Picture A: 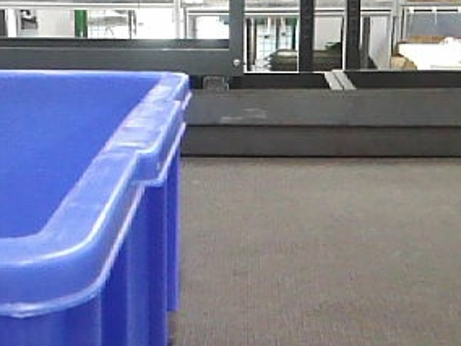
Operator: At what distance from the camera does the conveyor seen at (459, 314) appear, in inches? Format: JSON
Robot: {"result_in": 22.4}
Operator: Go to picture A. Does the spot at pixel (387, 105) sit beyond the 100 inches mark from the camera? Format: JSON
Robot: {"result": false}
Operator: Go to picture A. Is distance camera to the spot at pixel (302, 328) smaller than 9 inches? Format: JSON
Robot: {"result": false}
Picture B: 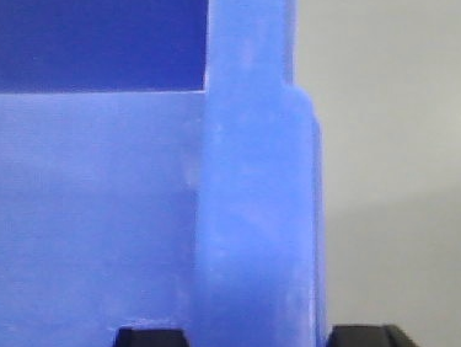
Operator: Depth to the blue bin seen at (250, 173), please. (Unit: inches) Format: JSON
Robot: {"result_in": 4.6}
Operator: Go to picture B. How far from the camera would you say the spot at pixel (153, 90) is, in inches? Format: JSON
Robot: {"result_in": 12.6}
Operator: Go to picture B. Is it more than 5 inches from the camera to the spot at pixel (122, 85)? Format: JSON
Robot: {"result": true}
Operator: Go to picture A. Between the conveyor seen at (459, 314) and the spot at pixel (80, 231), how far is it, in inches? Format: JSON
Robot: {"result_in": 15.9}
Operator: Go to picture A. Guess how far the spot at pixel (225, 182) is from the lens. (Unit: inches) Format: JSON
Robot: {"result_in": 36.6}
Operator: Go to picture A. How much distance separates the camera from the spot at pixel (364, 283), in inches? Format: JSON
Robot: {"result_in": 24.5}
